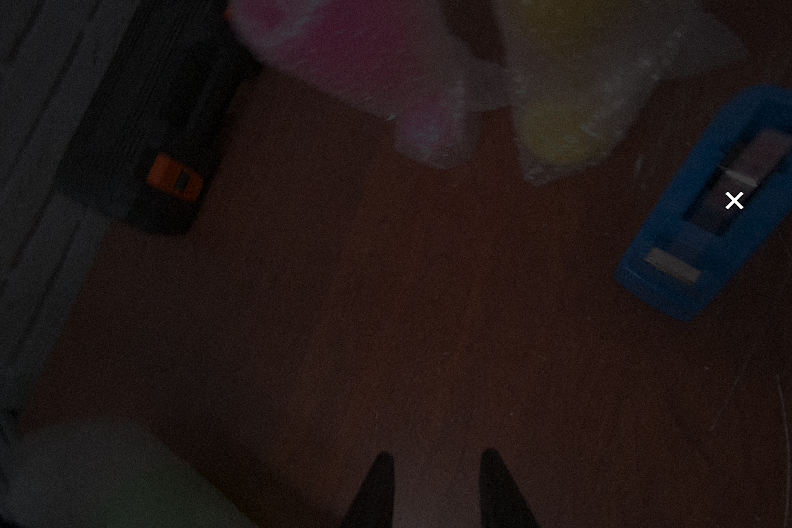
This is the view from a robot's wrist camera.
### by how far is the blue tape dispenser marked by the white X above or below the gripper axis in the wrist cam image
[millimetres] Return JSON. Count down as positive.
{"down_mm": -49}

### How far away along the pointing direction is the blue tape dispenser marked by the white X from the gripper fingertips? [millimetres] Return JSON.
{"value_mm": 111}

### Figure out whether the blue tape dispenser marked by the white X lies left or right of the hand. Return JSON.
{"value": "right"}

